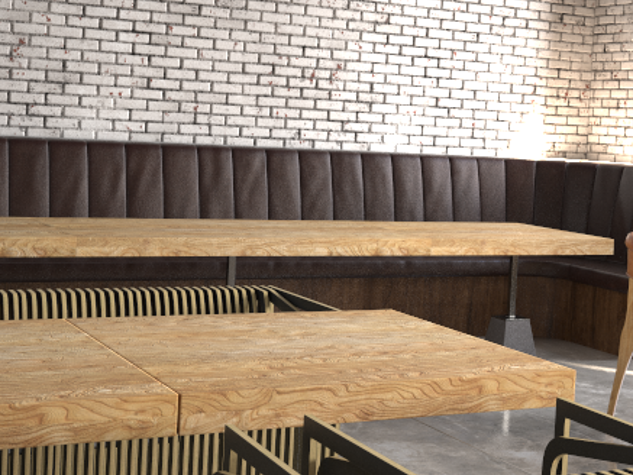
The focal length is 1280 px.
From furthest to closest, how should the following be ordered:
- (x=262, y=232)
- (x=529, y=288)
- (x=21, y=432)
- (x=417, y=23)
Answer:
(x=417, y=23), (x=529, y=288), (x=262, y=232), (x=21, y=432)

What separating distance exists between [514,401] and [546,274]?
527 centimetres

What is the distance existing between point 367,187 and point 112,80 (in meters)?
1.72

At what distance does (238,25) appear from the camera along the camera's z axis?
838 cm

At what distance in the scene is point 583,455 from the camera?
2.81m

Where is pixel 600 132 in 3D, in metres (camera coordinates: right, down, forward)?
(2.12, -0.78, 9.42)

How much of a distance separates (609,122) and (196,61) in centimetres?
311

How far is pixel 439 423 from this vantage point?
580 centimetres

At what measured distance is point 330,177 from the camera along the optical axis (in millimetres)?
8217

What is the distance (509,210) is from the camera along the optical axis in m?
8.70

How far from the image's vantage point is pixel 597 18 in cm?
946

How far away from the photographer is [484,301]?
820cm

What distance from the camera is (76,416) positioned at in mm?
2636

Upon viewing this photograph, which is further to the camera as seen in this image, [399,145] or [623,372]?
[399,145]

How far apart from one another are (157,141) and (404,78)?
6.02 feet

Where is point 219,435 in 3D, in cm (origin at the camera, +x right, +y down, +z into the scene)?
(-29, 61, 408)

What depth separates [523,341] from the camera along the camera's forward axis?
24.0 ft

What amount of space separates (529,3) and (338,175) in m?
2.18

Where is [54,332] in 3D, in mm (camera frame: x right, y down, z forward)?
(-663, 240, 3405)

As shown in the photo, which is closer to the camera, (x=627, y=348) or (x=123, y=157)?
(x=627, y=348)

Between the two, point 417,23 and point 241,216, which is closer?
point 241,216

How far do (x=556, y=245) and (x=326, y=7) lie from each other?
2642 millimetres

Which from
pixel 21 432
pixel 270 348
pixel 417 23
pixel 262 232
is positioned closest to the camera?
pixel 21 432
